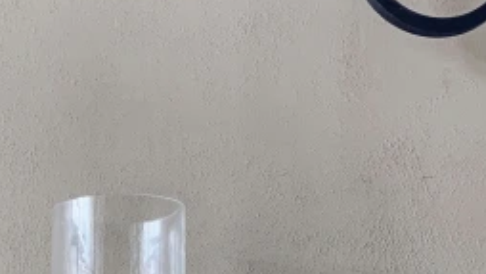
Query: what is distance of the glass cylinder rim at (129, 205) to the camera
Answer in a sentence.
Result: Seen from the camera, the glass cylinder rim at (129, 205) lies at a depth of 1.79 m.
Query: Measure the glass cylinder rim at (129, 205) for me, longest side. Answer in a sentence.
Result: End to end, the glass cylinder rim at (129, 205) spans about 0.12 m.
